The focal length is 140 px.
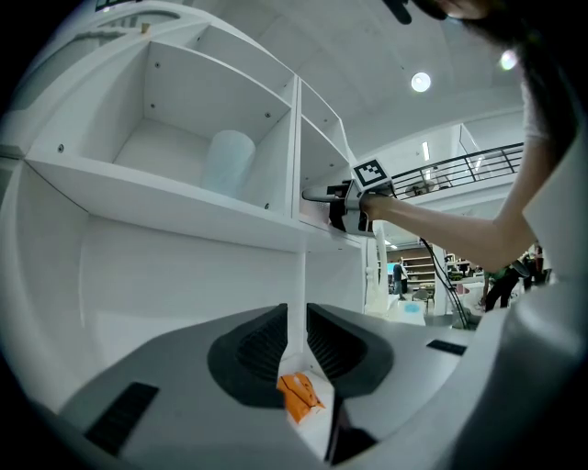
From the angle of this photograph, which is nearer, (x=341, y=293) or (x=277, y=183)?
(x=277, y=183)

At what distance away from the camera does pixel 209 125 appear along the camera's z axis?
30.4cm

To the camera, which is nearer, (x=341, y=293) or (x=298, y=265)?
(x=341, y=293)

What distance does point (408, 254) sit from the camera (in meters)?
5.717

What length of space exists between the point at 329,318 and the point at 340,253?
394mm

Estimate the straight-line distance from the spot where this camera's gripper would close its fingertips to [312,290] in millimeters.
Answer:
433

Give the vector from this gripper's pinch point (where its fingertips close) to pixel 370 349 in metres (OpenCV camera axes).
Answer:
(0.026, -0.002, -0.063)

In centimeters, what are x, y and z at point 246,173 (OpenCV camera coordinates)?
(-7.7, -10.1, 20.8)

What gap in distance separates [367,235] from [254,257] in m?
0.326

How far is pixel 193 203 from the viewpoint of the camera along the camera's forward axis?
137mm

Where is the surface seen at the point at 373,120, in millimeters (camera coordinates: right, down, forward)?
(2430, -3542, 3201)

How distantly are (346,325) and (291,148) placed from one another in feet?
0.955

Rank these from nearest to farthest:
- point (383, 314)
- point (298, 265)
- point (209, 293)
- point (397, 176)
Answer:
point (209, 293) < point (298, 265) < point (383, 314) < point (397, 176)

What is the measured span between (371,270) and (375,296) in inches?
9.35

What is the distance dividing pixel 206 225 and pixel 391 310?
1.548 meters

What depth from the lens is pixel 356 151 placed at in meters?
4.020

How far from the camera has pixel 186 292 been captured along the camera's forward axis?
0.905 feet

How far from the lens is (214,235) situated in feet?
0.966

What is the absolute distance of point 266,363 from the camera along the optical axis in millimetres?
77

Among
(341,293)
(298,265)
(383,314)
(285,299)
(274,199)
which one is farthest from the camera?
(383,314)

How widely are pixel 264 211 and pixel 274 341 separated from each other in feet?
0.493

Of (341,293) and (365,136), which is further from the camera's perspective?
(365,136)

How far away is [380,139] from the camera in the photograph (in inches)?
139.60

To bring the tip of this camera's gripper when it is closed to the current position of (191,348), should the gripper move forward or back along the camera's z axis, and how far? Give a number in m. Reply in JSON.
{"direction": "back", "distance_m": 0.066}

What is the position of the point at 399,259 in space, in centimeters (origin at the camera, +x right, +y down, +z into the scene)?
(529.7, 121.7, 600.8)

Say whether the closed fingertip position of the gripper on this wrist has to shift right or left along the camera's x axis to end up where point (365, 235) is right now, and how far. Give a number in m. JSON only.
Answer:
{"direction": "right", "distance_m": 0.134}

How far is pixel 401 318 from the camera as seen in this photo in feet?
2.931
